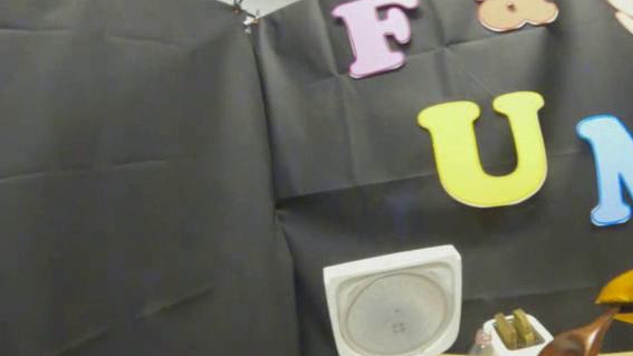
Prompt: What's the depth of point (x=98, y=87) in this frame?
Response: Around 775 mm.

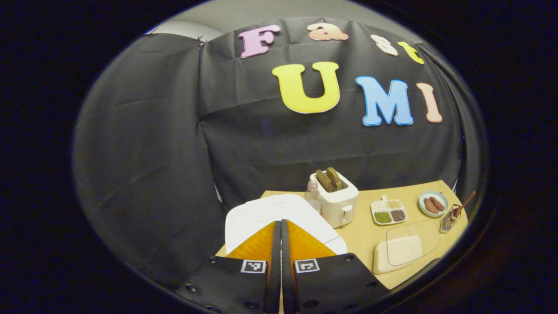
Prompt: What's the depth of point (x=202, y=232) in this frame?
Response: Around 684 mm.

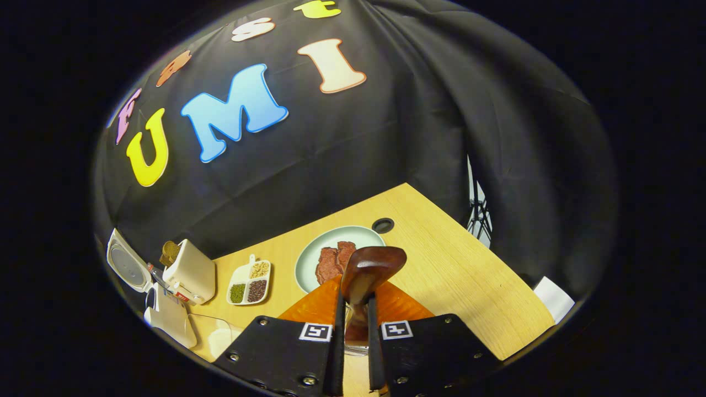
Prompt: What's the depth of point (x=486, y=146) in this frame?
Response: Around 413 mm.

